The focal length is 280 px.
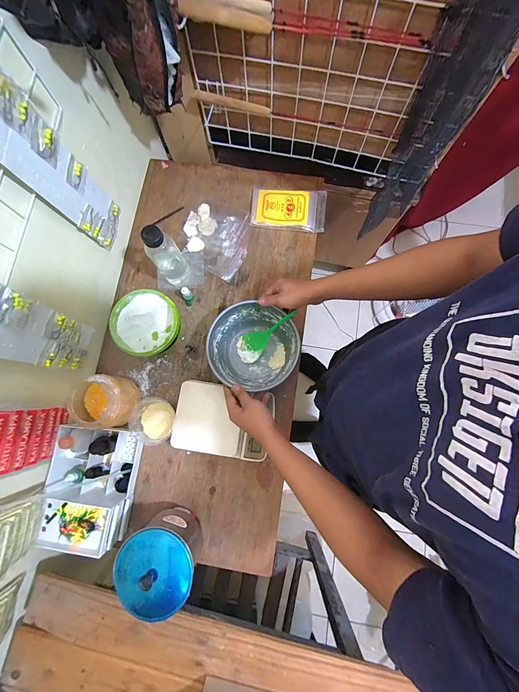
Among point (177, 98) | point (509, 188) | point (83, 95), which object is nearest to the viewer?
point (83, 95)

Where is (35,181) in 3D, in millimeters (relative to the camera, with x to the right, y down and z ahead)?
(-345, -254, 443)

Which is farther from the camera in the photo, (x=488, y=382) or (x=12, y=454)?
(x=12, y=454)

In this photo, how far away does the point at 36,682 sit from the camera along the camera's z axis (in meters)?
0.497

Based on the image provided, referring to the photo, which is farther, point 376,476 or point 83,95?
point 83,95

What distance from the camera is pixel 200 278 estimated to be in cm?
73.7

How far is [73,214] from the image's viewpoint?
540 mm

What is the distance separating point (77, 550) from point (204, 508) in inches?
9.73

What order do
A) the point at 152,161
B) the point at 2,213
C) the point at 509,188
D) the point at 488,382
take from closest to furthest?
the point at 488,382 → the point at 2,213 → the point at 152,161 → the point at 509,188

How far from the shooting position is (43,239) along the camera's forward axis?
0.507 metres

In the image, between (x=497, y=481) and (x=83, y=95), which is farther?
(x=83, y=95)

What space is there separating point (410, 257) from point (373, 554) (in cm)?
40.5

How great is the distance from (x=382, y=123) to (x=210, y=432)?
0.803 metres

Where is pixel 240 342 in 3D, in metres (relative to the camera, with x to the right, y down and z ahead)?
(-0.047, -0.007, 0.693)

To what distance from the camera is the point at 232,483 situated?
25.28 inches

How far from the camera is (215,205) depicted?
777mm

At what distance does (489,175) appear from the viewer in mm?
1168

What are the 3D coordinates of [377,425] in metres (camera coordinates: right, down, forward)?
(0.145, 0.097, 0.346)

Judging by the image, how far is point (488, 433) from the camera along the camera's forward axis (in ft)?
0.702

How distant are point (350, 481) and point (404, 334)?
0.255 metres

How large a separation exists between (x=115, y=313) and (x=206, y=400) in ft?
0.985

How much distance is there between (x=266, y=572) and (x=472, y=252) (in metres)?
0.704

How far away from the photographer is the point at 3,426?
427mm
